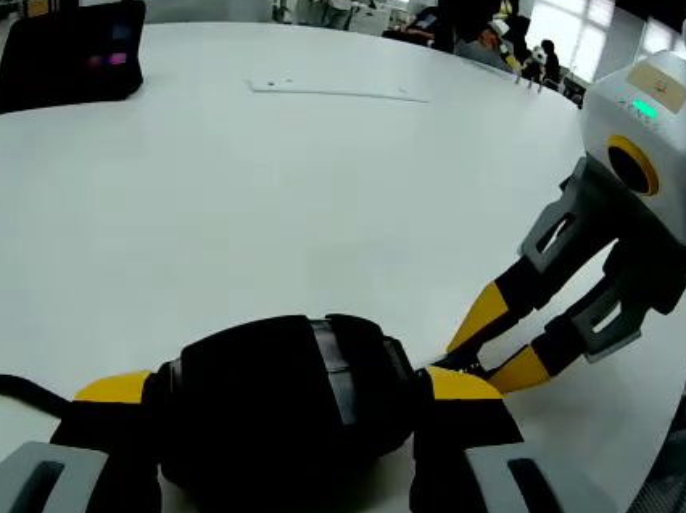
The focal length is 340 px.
Operator: Which has the lower depth value, point x=100, y=192 or point x=477, y=45?
Robot: Point x=100, y=192.
Operator: Estimate the distance between the camera and point x=10, y=258.
Robot: 14.4cm.
Operator: Where along the depth axis is point x=243, y=206, counting from the camera?
Robot: 23.8cm.
Operator: Depth of point x=464, y=309 minus depth of the tape measure @ x=272, y=446?
Robot: 15.1cm.
Operator: How far away from the viewer does point x=528, y=324 sit?
Robot: 22.3cm.
Operator: What's the distance to point x=287, y=77 from the camera position?
Robot: 46.7cm.
Operator: In the actual world, point x=464, y=309 is how far from the tape measure @ x=272, y=446?
Robot: 18.0cm.
Operator: Now find how far point x=243, y=206 is from point x=287, y=77.
Robot: 33.0cm.
